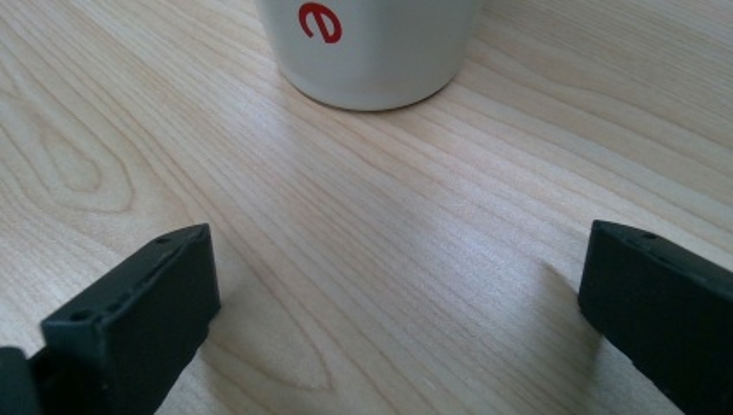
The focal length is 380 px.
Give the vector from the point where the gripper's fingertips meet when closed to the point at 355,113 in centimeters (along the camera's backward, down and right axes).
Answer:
(-0.8, -3.7, -1.2)

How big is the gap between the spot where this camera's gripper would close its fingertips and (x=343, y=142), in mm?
31

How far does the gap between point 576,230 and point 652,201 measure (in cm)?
2.6

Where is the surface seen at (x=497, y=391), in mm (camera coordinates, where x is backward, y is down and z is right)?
(-84, 42, 30)

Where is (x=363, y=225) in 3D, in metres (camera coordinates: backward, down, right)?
(-0.103, 0.005, -0.001)

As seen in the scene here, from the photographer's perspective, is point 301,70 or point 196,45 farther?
point 196,45

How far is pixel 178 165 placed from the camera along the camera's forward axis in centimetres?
11.1

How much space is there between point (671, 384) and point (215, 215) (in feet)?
0.342

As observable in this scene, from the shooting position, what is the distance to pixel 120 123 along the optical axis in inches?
4.64

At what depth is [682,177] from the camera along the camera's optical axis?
0.110 m

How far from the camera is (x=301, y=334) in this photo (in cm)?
9.0

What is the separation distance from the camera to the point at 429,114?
12.0 centimetres

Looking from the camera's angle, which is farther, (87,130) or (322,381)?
(87,130)

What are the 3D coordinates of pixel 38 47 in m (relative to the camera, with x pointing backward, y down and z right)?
(-0.133, -0.057, -0.117)

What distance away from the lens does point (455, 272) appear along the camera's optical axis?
0.318ft

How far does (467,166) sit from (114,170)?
10.4cm

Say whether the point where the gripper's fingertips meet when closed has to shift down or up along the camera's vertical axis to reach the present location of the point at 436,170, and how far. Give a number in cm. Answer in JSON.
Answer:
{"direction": "up", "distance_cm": 1.7}

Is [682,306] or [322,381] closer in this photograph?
[682,306]

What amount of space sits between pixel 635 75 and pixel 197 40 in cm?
15.5

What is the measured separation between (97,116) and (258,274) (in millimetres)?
78

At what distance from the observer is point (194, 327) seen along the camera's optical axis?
0.234 feet

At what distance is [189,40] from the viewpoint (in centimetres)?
13.5

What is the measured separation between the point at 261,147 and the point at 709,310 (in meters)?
0.106

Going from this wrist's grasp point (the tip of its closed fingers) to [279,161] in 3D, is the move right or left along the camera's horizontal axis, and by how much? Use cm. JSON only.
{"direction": "left", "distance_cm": 3.5}

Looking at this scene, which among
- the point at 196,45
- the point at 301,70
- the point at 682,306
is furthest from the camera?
the point at 196,45

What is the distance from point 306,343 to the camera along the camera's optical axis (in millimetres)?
89

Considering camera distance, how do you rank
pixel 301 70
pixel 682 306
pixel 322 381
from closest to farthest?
pixel 682 306, pixel 322 381, pixel 301 70
